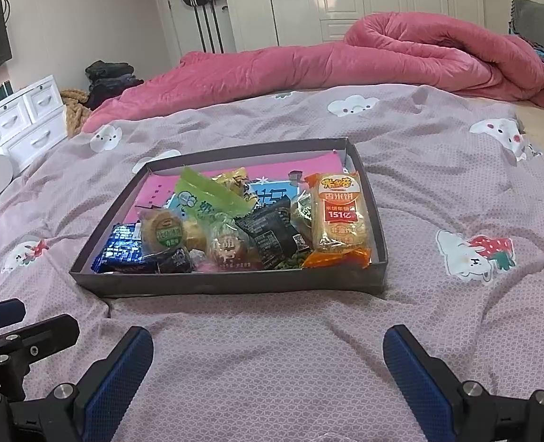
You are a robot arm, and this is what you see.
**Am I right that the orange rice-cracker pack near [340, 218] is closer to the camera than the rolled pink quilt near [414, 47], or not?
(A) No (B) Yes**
B

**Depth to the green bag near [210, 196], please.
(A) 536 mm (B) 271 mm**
B

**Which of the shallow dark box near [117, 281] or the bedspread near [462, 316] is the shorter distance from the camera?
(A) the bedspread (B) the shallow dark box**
A

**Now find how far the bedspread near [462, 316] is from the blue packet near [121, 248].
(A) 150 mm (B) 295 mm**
B

